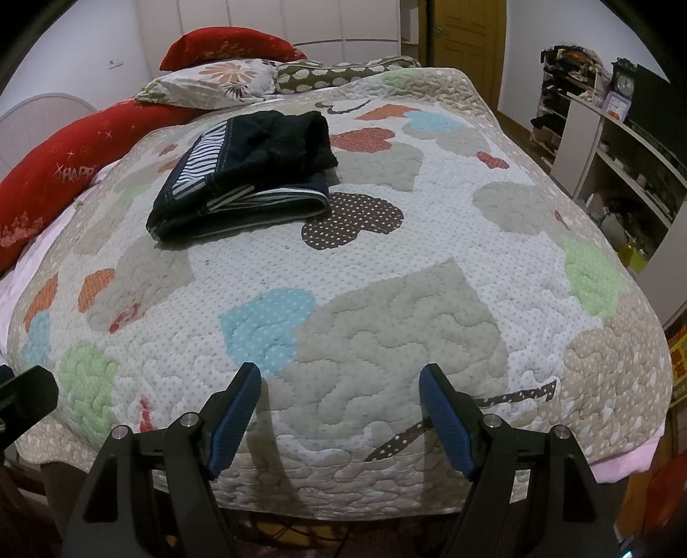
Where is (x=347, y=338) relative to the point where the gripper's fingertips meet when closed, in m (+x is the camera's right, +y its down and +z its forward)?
(0.003, -0.014, 0.007)

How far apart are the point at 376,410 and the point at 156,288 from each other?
0.595ft

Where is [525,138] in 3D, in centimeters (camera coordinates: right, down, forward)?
(172.0, -144.9, 165.4)

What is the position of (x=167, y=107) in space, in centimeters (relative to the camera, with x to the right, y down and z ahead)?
(-51.5, -56.4, 51.0)

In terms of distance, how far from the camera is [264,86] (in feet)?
1.959

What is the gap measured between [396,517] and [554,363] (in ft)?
0.491

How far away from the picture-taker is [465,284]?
0.491ft

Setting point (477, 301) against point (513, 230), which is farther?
point (513, 230)

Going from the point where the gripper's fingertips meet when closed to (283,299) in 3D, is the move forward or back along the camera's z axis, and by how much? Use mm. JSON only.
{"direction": "forward", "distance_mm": 25}

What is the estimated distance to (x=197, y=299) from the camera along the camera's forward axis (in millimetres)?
160

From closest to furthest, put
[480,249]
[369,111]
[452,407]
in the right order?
[452,407] → [480,249] → [369,111]

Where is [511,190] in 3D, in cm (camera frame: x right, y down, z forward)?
(18.1, -11.0, 21.9)

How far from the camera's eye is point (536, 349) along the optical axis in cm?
12.3

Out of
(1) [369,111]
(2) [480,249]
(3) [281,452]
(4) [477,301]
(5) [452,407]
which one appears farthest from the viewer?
(1) [369,111]

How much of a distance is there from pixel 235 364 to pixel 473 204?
222 mm

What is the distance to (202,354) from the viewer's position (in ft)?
0.448

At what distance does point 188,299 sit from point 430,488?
0.646ft

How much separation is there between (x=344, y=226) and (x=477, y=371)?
134 mm

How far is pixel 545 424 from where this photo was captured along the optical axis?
107 mm

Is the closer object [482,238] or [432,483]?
[432,483]

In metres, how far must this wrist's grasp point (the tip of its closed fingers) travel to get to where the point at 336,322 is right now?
0.025

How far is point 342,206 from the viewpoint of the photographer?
0.206 m

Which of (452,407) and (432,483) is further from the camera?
(432,483)

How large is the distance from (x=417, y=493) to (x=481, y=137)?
421 mm

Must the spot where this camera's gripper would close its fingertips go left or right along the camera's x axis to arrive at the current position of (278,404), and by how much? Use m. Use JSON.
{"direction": "left", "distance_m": 0.032}

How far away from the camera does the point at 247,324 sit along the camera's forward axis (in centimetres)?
14.6

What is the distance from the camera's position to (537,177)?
0.250m
